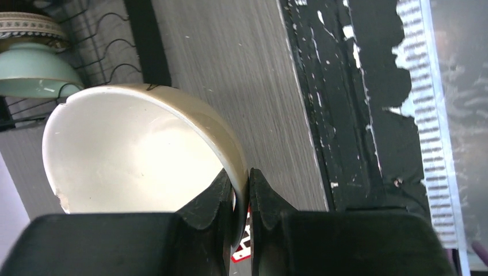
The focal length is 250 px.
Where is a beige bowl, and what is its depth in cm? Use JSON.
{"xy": [141, 145], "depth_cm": 17.2}
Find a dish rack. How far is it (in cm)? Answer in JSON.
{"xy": [100, 54], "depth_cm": 39.1}
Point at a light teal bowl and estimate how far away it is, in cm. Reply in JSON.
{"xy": [38, 76], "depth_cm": 31.9}
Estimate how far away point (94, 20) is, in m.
0.38
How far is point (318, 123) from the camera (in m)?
0.30
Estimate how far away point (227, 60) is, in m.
0.32
